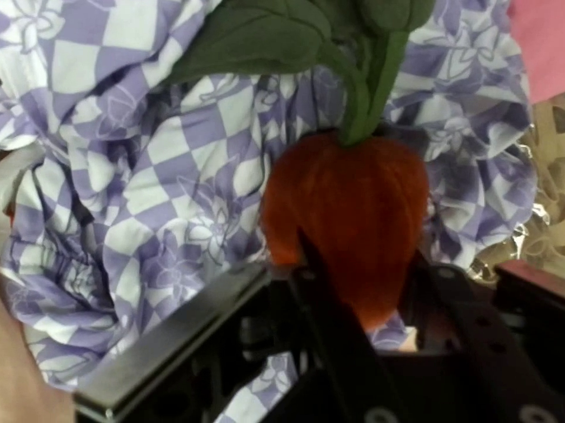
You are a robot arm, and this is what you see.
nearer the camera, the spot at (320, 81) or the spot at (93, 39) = spot at (93, 39)
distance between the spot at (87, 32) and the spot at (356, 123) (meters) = 0.091
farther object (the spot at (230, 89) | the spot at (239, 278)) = spot at (230, 89)
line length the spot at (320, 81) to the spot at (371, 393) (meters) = 0.124
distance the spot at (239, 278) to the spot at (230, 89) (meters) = 0.073
